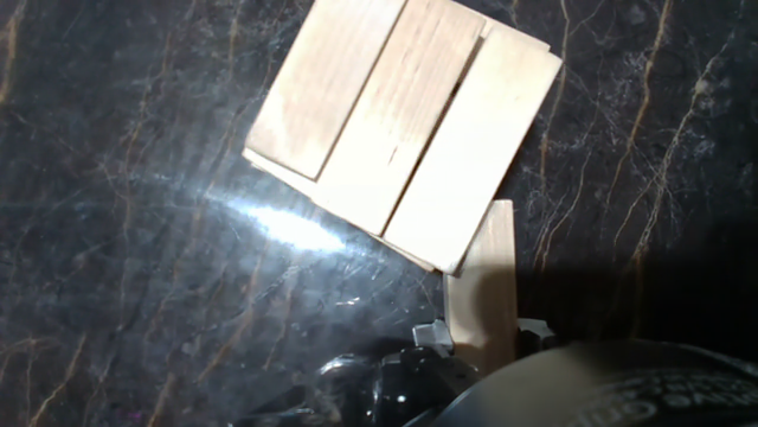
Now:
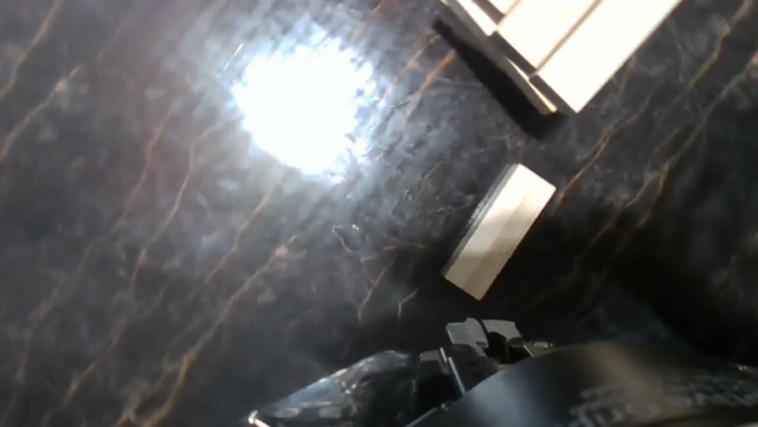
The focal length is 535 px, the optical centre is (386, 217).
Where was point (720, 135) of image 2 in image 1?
[690, 190]
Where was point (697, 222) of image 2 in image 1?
[704, 309]
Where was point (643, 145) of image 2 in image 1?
[596, 235]
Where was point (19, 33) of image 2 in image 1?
out of view
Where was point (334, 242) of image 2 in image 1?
out of view
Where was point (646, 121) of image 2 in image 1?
[587, 205]
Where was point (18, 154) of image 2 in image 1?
out of view
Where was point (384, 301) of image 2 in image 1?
out of view
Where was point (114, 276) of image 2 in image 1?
out of view
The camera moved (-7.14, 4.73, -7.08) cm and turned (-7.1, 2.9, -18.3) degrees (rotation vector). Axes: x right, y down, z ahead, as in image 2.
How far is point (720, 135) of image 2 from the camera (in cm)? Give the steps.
Same point in image 1: (690, 190)
Lens distortion: small
With the camera's turn undone = (690, 190) rotated by (7.1, -2.9, 18.3) degrees = (660, 217)
Disparity in y = 217 − 135 = 82 px
Pixels from centre = 217 − 217 = 0 px
Depth = (focal length × move down − pixels from centre × move ahead) ÷ disparity = (535 × 4.73 − 0 × (-7.08)) ÷ 82 = (2530.55 − 0) ÷ 82 = 2530.55 ÷ 82 = 30.9 cm
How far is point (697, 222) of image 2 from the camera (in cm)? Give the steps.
Same point in image 1: (704, 309)
Lens distortion: small
With the camera's turn undone = (704, 309) rotated by (7.1, -2.9, 18.3) degrees = (630, 327)
Disparity in y = 327 − 222 = 105 px
Pixels from centre = 327 − 217 = 110 px
Depth = (focal length × move down − pixels from centre × move ahead) ÷ disparity = (535 × 4.73 − 110 × (-7.08)) ÷ 105 = (2530.55 − (-778.8)) ÷ 105 = 3309.35 ÷ 105 = 31.5 cm
